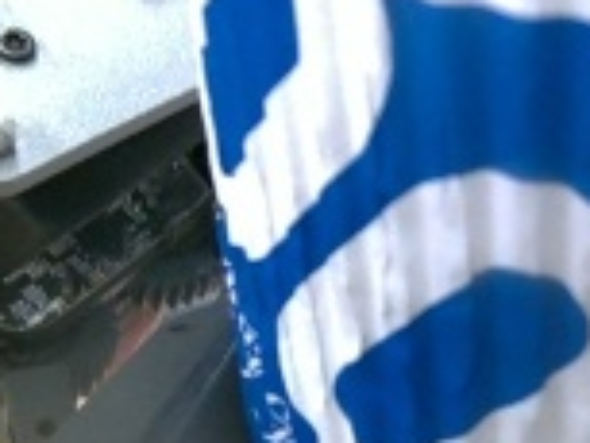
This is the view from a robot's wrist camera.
| the surface at (518, 340) depth value | 5 cm. |
| the surface at (21, 217) depth from viewpoint | 14 cm. |
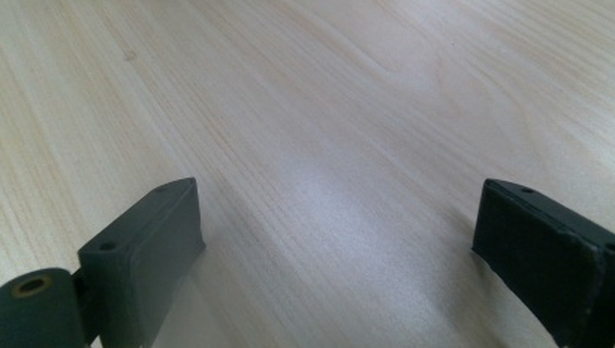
| the surface at (180, 156) depth value | 12 cm. |
| the surface at (382, 38) depth from viewpoint | 14 cm. |
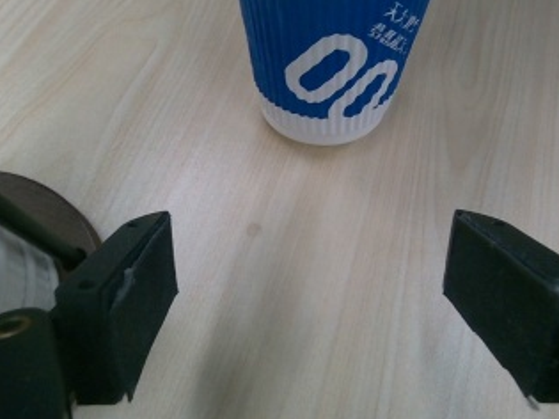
| the surface at (197, 295) depth value | 15 cm. |
| the surface at (311, 407) depth from viewpoint | 14 cm. |
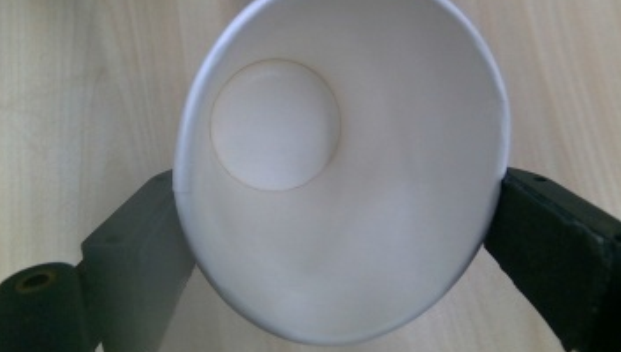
| the surface at (328, 171) depth value | 16 cm. |
| the surface at (139, 257) depth from viewpoint | 6 cm. |
